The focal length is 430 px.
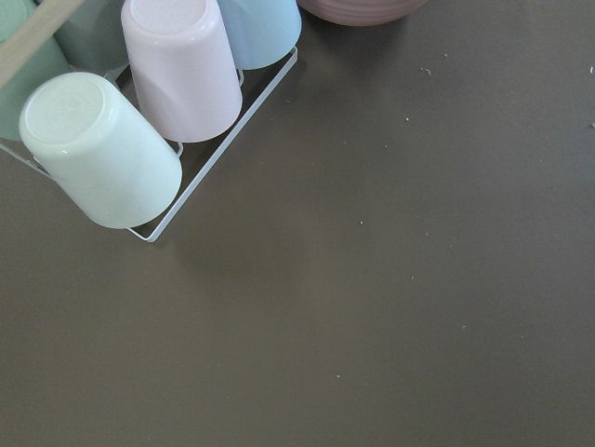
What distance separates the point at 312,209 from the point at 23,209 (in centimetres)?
25.7

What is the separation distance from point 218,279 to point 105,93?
0.19 meters

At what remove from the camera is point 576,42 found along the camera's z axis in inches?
16.84

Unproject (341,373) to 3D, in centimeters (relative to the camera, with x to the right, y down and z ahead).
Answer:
(3.7, 12.4, 36.3)

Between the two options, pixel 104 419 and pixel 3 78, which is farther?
pixel 104 419

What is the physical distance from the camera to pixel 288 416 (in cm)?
35.6

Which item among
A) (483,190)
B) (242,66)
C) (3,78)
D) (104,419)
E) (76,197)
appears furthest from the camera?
(483,190)

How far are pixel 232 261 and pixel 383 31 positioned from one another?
10.50 inches

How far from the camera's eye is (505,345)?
37.1cm

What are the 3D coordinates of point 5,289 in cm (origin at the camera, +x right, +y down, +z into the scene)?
(-25.1, 5.4, 36.9)

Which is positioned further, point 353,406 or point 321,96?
point 321,96

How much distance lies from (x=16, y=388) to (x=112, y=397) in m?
0.08

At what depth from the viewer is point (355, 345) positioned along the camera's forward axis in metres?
0.37

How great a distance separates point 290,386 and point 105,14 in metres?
0.31

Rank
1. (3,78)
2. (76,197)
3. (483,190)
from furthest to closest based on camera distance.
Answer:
(483,190)
(76,197)
(3,78)

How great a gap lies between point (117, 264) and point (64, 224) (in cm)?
6.0

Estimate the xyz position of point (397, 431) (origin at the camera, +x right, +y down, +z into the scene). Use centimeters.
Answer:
(8.2, 16.9, 35.6)

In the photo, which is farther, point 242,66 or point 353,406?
point 353,406

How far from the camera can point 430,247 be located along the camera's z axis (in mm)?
385

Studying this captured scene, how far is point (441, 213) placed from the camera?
1.284 feet

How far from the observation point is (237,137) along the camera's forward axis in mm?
401

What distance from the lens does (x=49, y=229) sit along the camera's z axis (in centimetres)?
38.0

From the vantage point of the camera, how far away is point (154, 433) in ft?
1.15
